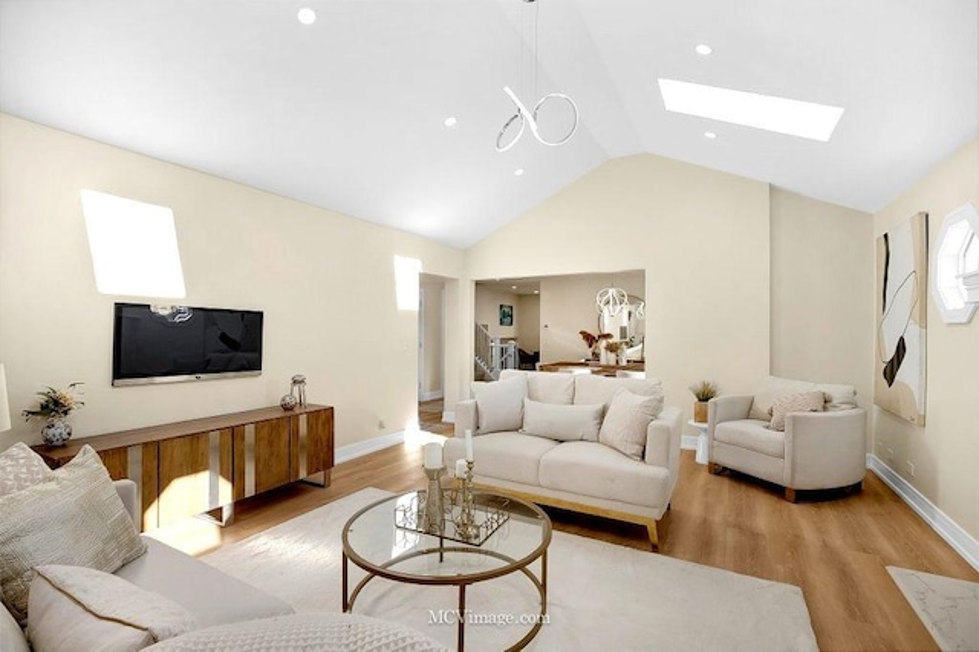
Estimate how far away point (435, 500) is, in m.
2.16
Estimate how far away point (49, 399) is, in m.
2.54
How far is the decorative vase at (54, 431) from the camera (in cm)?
250.1
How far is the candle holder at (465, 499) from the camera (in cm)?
216.2
